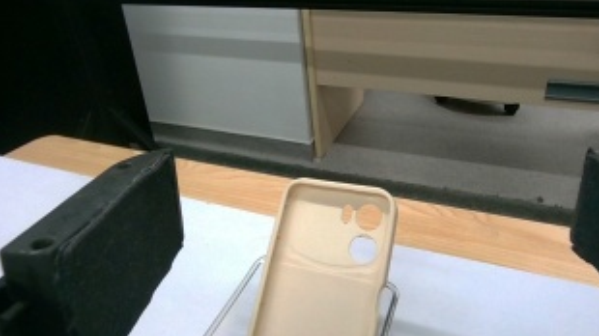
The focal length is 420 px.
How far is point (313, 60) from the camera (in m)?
1.55
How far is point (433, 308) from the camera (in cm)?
33.0
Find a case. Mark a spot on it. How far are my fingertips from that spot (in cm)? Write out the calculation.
Where the fingertips would meet: at (372, 160), depth ≈ 11.2 cm
Case: at (321, 282), depth ≈ 27.1 cm
Ahead = object depth − fingertip depth = 27.1 − 11.2 = 15.9 cm
Right of the fingertips ≈ -2.0 cm
Down from the fingertips ≈ 8.8 cm
Total distance = √(ahead² + right² + down²) = √(15.9² + (-2.0)² + 8.8²) = 18.3 cm
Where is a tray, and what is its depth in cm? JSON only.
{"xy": [221, 331], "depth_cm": 32.2}
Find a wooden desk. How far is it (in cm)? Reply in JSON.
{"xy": [493, 49], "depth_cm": 128.9}
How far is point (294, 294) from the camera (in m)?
0.27
